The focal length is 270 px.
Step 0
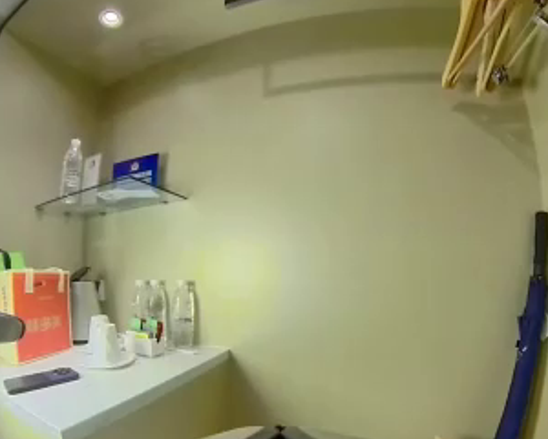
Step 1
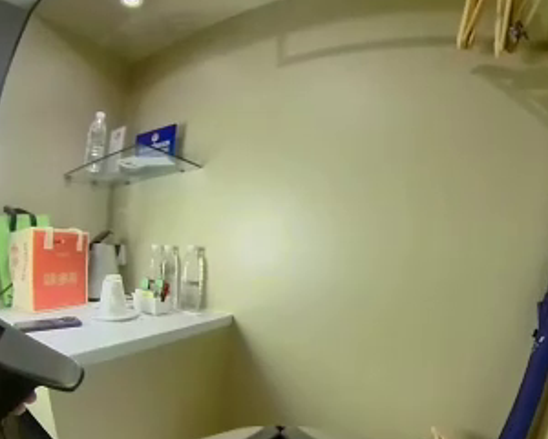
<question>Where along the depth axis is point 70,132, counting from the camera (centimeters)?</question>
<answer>Approx. 106.5 cm</answer>
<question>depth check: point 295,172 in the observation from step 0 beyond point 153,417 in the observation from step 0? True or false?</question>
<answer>True</answer>
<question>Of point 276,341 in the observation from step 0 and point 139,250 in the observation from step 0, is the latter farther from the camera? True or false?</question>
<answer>True</answer>
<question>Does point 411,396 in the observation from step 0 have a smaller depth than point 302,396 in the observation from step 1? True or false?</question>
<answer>True</answer>
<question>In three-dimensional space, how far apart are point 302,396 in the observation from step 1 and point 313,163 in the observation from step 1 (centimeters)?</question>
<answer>Approx. 67.3 cm</answer>
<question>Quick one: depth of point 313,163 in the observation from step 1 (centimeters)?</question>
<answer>Approx. 79.4 cm</answer>
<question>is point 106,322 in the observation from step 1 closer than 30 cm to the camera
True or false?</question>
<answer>False</answer>
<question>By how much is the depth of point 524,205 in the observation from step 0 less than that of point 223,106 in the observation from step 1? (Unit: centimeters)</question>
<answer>37.7 cm</answer>
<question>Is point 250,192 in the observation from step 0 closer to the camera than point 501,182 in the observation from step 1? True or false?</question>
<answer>False</answer>
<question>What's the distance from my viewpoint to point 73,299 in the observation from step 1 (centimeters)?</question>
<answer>Approx. 78.0 cm</answer>
